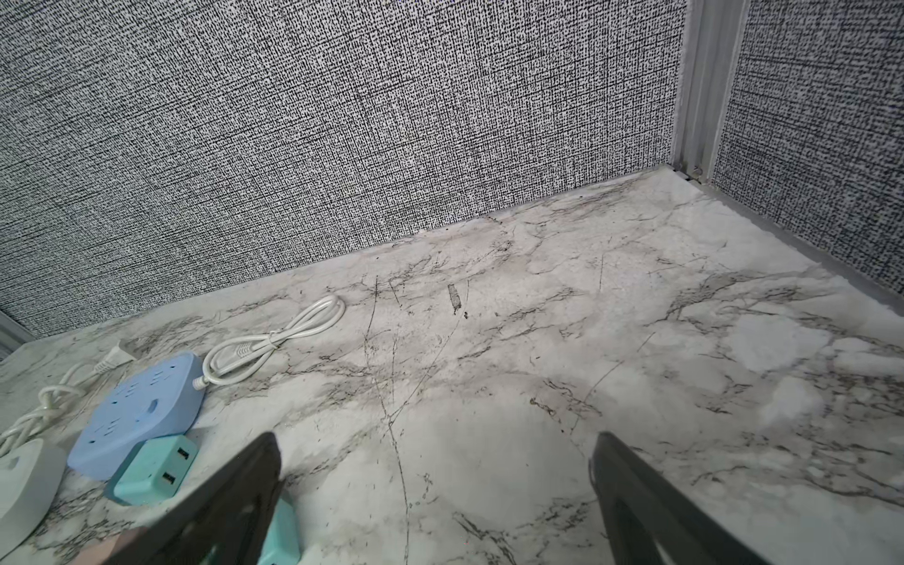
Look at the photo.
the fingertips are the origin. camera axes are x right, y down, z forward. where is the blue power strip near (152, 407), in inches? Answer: (-10.4, 2.7, 7.9)
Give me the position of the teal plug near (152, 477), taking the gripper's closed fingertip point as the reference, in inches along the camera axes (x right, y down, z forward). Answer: (-8.6, 3.9, 5.9)
